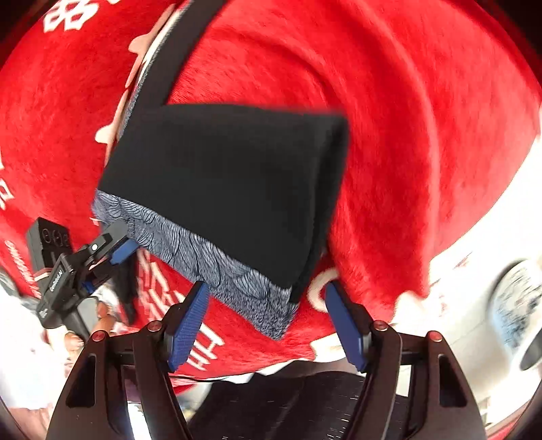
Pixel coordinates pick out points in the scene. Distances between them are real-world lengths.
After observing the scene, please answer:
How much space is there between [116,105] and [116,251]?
11.82 inches

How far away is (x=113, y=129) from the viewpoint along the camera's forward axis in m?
0.300

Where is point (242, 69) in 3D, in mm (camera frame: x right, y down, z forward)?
(-21, -128, 128)

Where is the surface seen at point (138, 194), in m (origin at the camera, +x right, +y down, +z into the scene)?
(-0.130, -0.036, 0.176)

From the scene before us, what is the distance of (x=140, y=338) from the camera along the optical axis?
0.213 ft

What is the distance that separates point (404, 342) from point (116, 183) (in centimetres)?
28.4

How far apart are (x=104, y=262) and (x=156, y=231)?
0.088m

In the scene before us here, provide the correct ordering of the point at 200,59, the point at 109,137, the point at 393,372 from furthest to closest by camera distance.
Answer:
the point at 109,137
the point at 200,59
the point at 393,372

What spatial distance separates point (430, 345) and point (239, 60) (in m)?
0.216

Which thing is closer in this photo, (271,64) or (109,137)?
(271,64)

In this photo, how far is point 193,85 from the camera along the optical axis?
0.515 feet

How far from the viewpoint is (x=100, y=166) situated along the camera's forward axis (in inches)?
13.14

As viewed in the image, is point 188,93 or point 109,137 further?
point 109,137

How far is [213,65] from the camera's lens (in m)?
0.139

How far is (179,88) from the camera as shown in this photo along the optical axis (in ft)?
0.552

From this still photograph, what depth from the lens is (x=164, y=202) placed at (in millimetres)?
166

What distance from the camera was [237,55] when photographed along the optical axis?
12.5 centimetres

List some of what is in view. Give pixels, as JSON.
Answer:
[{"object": "blanket", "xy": [405, 136]}]
